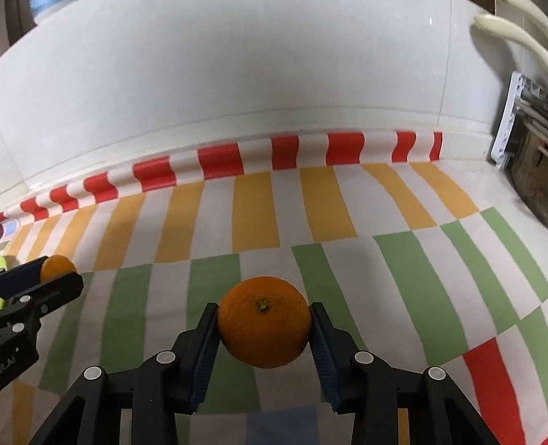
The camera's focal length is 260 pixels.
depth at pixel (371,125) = 262 millimeters
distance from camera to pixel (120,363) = 124 millimeters
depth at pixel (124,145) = 242 millimeters
